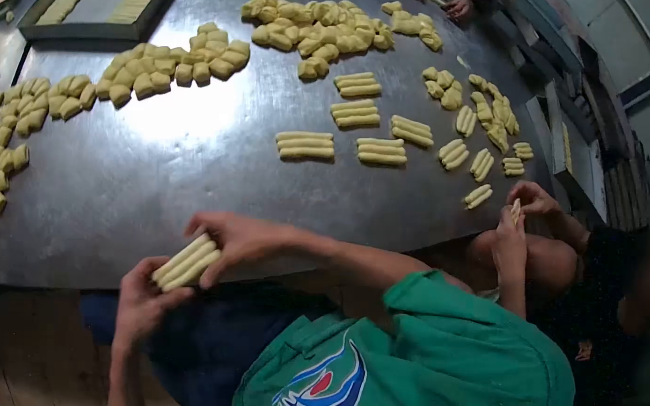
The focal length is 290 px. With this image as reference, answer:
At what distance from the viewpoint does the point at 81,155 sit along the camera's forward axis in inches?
14.07

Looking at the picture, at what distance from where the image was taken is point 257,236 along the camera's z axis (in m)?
0.337

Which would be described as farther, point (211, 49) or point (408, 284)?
point (211, 49)

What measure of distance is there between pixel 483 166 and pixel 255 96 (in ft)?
1.755

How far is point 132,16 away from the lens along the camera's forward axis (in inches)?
15.48

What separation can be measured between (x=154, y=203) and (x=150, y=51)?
0.300 meters

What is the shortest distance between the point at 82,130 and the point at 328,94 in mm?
481

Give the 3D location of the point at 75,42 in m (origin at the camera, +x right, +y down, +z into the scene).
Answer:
(-0.529, -0.351, 0.371)

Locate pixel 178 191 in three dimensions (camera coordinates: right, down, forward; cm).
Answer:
(-22.9, -1.6, 41.1)

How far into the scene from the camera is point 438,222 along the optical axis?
0.555 meters

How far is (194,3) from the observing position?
1.632 feet

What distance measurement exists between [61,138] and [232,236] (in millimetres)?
394

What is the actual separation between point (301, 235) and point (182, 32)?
1.616 feet

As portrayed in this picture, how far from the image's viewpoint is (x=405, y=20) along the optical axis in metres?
0.642

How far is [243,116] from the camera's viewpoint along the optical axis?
18.91 inches

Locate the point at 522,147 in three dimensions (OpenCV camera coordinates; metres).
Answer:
(0.589, -0.148, 0.690)

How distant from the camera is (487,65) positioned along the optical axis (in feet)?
2.436

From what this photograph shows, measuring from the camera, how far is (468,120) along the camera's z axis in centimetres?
62.5

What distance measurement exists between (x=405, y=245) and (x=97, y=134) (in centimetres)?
59.1
